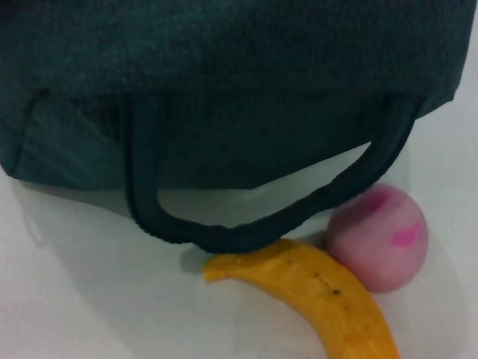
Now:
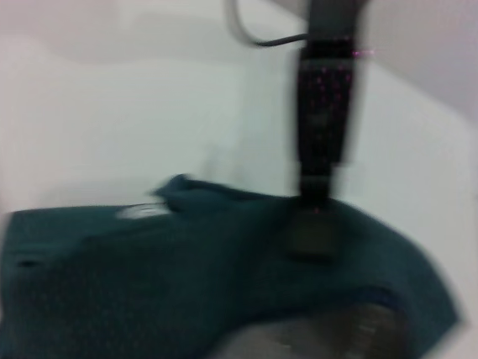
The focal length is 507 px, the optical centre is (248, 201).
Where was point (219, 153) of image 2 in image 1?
out of view
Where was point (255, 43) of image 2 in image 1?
out of view
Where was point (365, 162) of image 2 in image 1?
out of view
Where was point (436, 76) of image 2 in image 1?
out of view
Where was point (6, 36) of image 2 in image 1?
out of view
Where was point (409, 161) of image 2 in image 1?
out of view
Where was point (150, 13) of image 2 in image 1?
out of view
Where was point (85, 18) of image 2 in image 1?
out of view
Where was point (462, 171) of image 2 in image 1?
out of view
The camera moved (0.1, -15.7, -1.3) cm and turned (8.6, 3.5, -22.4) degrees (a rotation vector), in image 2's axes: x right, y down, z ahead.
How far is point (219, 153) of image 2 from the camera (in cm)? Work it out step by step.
In image 1: out of view, so can't triangulate
Depth ≈ 49.9 cm
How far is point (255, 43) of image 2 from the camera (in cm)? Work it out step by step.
In image 1: out of view, so can't triangulate
Depth ≈ 61.0 cm
